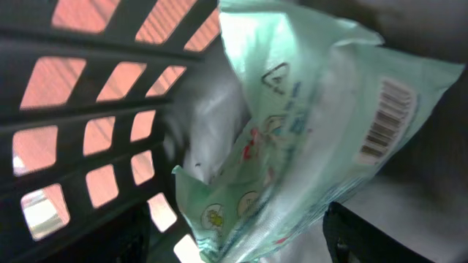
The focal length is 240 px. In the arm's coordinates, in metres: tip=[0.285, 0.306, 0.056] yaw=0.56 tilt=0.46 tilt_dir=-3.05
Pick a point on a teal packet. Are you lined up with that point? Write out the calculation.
Teal packet: at (341, 94)
Spot straight below the gripper: (232, 216)
Error right in the picture ≈ 0.034 m
Error up in the picture ≈ 0.049 m
Picture right, in the arm's axes = (cos(yaw), sin(yaw)) = (cos(0.56), sin(0.56)) = (0.847, 0.531)
Picture up, in the arm's axes = (-sin(yaw), cos(yaw)) = (-0.531, 0.847)
Move = error right × picture right + error up × picture up = 0.034 × (0.847, 0.531) + 0.049 × (-0.531, 0.847) = (0.003, 0.060) m
Target = tip + move = (0.285, 0.306) + (0.003, 0.060) = (0.288, 0.366) m
Distance to move = √(0.003² + 0.060²) = 0.060 m
Lined up (within 0.02 m)? 0.060 ≥ 0.02, so no
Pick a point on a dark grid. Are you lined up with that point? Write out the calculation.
Dark grid: at (31, 40)
Spot straight below the gripper: (232, 216)
Error right in the picture ≈ -0.035 m
Error up in the picture ≈ 0.063 m
Picture right, in the arm's axes = (cos(yaw), sin(yaw)) = (cos(0.56), sin(0.56)) = (0.847, 0.531)
Picture up, in the arm's axes = (-sin(yaw), cos(yaw)) = (-0.531, 0.847)
Move = error right × picture right + error up × picture up = -0.035 × (0.847, 0.531) + 0.063 × (-0.531, 0.847) = (-0.063, 0.035) m
Target = tip + move = (0.285, 0.306) + (-0.063, 0.035) = (0.222, 0.341) m
Distance to move = √((-0.063)² + 0.035²) = 0.072 m
Lined up (within 0.02 m)? 0.072 ≥ 0.02, so no
